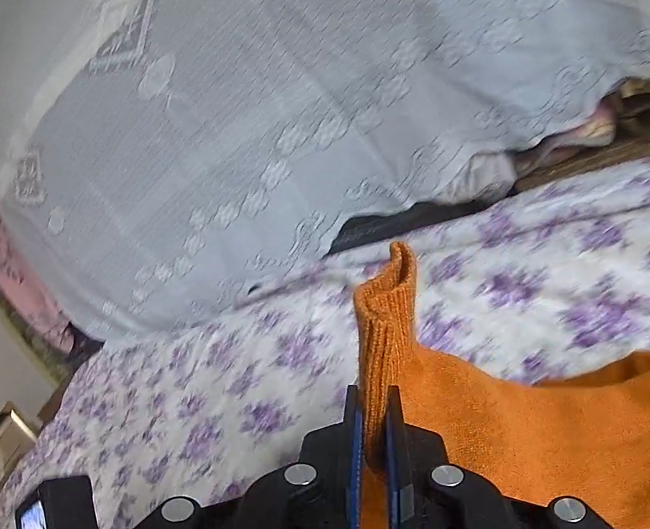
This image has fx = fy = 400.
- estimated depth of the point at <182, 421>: 0.453 meters
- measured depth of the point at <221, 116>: 0.580 meters
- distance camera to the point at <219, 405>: 0.427 meters
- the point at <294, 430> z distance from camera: 0.347 meters
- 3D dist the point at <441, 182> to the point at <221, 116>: 0.351 meters
